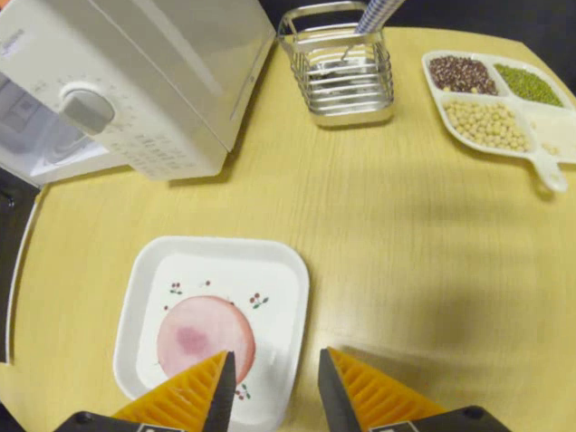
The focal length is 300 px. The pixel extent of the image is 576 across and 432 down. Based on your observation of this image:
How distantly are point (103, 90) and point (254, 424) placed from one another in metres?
0.276

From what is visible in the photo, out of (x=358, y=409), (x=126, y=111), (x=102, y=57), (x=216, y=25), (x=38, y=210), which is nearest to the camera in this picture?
(x=358, y=409)

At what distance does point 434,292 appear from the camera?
0.182 metres

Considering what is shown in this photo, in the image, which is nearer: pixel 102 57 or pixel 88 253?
pixel 102 57

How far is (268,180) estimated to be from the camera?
26.1cm

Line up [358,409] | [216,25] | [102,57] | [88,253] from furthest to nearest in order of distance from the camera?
[88,253] → [216,25] → [102,57] → [358,409]

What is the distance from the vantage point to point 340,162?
0.824ft

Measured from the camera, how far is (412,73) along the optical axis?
285mm

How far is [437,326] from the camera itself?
0.170m

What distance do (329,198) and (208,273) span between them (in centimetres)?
12.0

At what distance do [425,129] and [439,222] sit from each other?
108 mm

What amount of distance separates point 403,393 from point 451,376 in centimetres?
10.2

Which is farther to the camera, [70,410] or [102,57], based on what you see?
[70,410]

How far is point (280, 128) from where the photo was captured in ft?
0.943

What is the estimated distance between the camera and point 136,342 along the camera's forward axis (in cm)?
20.7

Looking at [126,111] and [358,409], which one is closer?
[358,409]

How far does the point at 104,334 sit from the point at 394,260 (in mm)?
282

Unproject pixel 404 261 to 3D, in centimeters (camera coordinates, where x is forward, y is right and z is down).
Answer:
(19.8, 8.5, 3.5)

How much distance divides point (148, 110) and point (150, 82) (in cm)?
2.2

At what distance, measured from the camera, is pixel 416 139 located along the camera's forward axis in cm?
24.3

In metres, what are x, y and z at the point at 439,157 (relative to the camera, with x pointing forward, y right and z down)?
(0.228, 0.133, -0.061)

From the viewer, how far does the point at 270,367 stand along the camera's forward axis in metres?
0.180

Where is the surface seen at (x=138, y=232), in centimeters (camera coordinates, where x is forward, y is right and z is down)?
(27.1, -15.3, 1.7)
